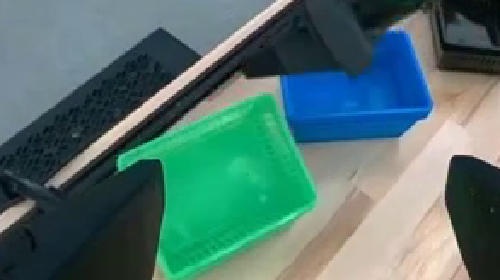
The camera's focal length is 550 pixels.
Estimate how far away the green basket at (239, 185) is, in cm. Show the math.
True span ≈ 13.5 cm
Edge pixels: (191, 124), (246, 247)
Span in the image = √((246 − 191)² + (247 − 124)²) = 135 px
Depth = focal length × true span ÷ span in the image = 550 × 13.5 ÷ 135 = 55.0 cm
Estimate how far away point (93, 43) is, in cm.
183.1
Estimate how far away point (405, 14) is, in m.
0.40
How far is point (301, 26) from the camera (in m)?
0.40
